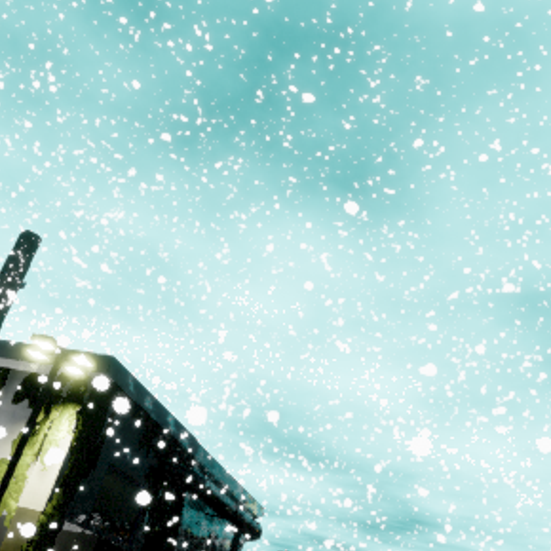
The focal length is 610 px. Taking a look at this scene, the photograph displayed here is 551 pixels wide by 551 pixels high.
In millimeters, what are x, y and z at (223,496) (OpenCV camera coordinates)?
(-2744, 11933, 30467)

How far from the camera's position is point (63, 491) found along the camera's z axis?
20.2 metres

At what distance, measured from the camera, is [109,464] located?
23790 mm

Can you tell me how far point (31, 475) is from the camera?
20173mm

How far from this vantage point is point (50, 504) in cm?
1962

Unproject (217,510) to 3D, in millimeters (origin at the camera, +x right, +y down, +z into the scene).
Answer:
(-3068, 12708, 30550)

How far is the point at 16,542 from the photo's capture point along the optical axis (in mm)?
18840

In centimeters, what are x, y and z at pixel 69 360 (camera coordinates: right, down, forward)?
(-698, 316, 2083)

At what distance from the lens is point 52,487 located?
19.8 meters

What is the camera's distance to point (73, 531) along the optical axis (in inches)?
917

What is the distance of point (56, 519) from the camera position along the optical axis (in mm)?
19732

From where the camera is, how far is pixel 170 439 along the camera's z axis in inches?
1055
